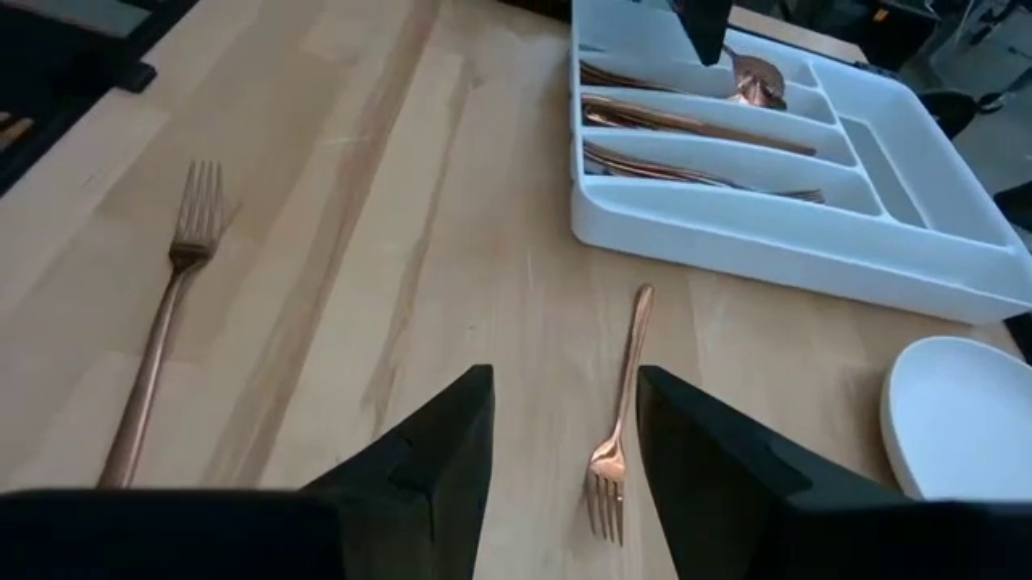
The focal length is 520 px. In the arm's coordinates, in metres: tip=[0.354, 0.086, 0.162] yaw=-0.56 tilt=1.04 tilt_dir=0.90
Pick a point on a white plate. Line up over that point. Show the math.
White plate: at (958, 384)
Where the gripper would land: (471, 554)
Offset right in the image ~ 0.341 m
Offset up in the image ~ 0.124 m
Image right, in the arm's axes = (cos(yaw), sin(yaw)) = (cos(-0.56), sin(-0.56)) = (0.847, -0.531)
Image up, in the arm's axes = (-sin(yaw), cos(yaw)) = (0.531, 0.847)
Move = offset right * image right + offset up * image up = 0.341 * (0.847, -0.531) + 0.124 * (0.531, 0.847) = (0.355, -0.076) m
Goal = tip + move = (0.354, 0.086) + (0.355, -0.076) = (0.709, 0.010) m
Length of the move = sqrt(0.355**2 + (-0.076)**2) = 0.363 m
Lined up before the move (within 0.02 m)? 0.363 >= 0.02, so no
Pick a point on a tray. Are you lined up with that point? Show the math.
Tray: at (908, 244)
Where the gripper would land: (471, 554)
Offset right in the image ~ 0.335 m
Offset up in the image ~ 0.235 m
Image right, in the arm's axes = (cos(yaw), sin(yaw)) = (cos(-0.56), sin(-0.56)) = (0.847, -0.531)
Image up, in the arm's axes = (-sin(yaw), cos(yaw)) = (0.531, 0.847)
Move = offset right * image right + offset up * image up = 0.335 * (0.847, -0.531) + 0.235 * (0.531, 0.847) = (0.409, 0.021) m
Goal = tip + move = (0.354, 0.086) + (0.409, 0.021) = (0.763, 0.107) m
Length of the move = sqrt(0.409**2 + 0.021**2) = 0.410 m
Lined up (within 0.02 m)? 0.410 >= 0.02, so no
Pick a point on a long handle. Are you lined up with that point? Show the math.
Long handle: at (123, 456)
Where the gripper would land: (471, 554)
Offset right in the image ~ -0.157 m
Offset up in the image ~ 0.030 m
Image right, in the arm's axes = (cos(yaw), sin(yaw)) = (cos(-0.56), sin(-0.56)) = (0.847, -0.531)
Image up, in the arm's axes = (-sin(yaw), cos(yaw)) = (0.531, 0.847)
Move = offset right * image right + offset up * image up = -0.157 * (0.847, -0.531) + 0.030 * (0.531, 0.847) = (-0.117, 0.109) m
Goal = tip + move = (0.354, 0.086) + (-0.117, 0.109) = (0.237, 0.195) m
Length of the move = sqrt((-0.117)**2 + 0.109**2) = 0.160 m
Lined up (within 0.02 m)? 0.160 >= 0.02, so no
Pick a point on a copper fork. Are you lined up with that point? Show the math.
Copper fork: at (202, 223)
Where the gripper would land: (471, 554)
Offset right in the image ~ -0.171 m
Offset up in the image ~ 0.168 m
Image right, in the arm's axes = (cos(yaw), sin(yaw)) = (cos(-0.56), sin(-0.56)) = (0.847, -0.531)
Image up, in the arm's axes = (-sin(yaw), cos(yaw)) = (0.531, 0.847)
Move = offset right * image right + offset up * image up = -0.171 * (0.847, -0.531) + 0.168 * (0.531, 0.847) = (-0.056, 0.233) m
Goal = tip + move = (0.354, 0.086) + (-0.056, 0.233) = (0.298, 0.319) m
Length of the move = sqrt((-0.056)**2 + 0.233**2) = 0.240 m
Lined up (within 0.02 m)? 0.240 >= 0.02, so no
